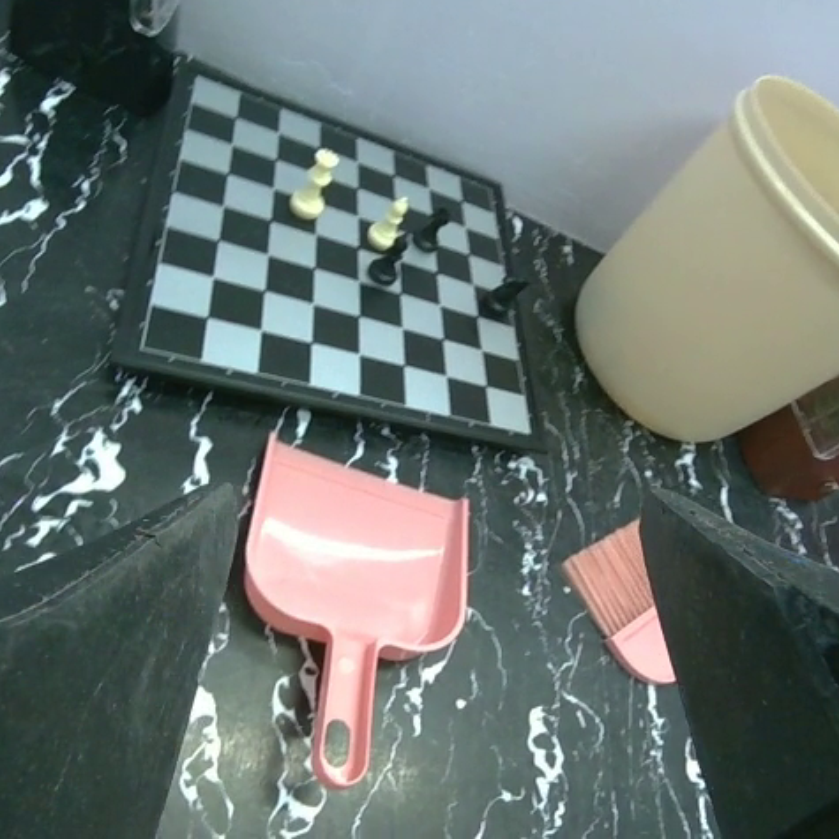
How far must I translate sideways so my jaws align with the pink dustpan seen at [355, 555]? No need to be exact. I'd say 2 inches to the left.
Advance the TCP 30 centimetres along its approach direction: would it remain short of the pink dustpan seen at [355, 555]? No.
